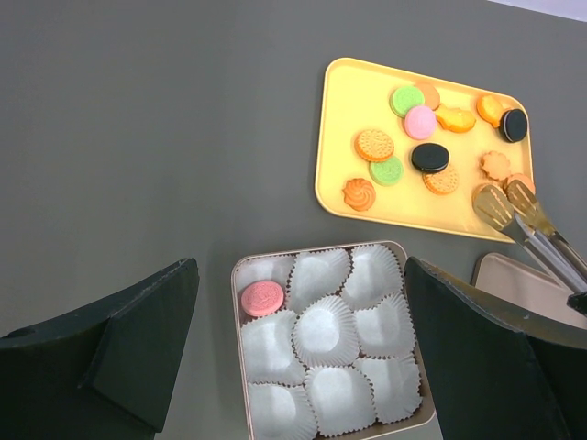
between the spot at (109, 386) and the spot at (424, 349) which is further from camera
Use a full sentence.
Between the spot at (424, 349) and the spot at (109, 386), the one that lies farther from the camera is the spot at (424, 349).
farther from camera: the spot at (396, 162) or the spot at (395, 402)? Use a full sentence.
Of the spot at (396, 162) and the spot at (395, 402), the one sitting further away is the spot at (396, 162).
Would the spot at (155, 71) be more than 67 cm from the camera in this shot? Write 1 for yes and 0 for no.
0
quick q: the spot at (398, 194) farther from cam than the spot at (270, 359)? Write 1 for yes and 0 for no.
1
What's the 3D distance the spot at (424, 349) to the spot at (396, 162)? Use a full sentence.
The spot at (396, 162) lies at a distance from the spot at (424, 349) of about 35.5 cm.
